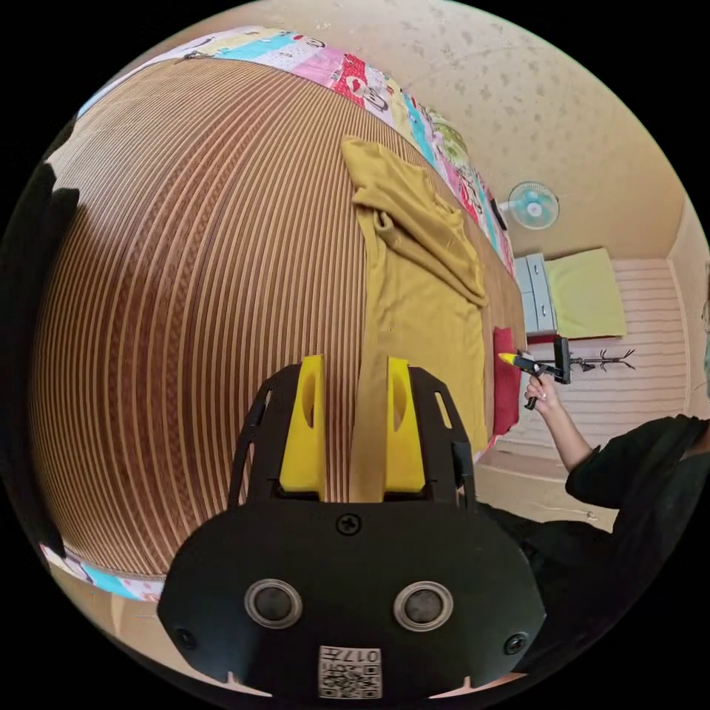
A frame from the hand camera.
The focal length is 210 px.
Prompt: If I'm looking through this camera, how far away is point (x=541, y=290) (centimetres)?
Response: About 225.0 centimetres

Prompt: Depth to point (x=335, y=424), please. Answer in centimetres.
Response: About 30.5 centimetres

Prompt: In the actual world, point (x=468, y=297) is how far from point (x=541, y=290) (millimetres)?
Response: About 2946 millimetres

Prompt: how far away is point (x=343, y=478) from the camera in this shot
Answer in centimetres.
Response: About 30.9 centimetres

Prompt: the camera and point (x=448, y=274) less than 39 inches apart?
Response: Yes

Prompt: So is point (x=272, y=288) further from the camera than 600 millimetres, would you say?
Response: No

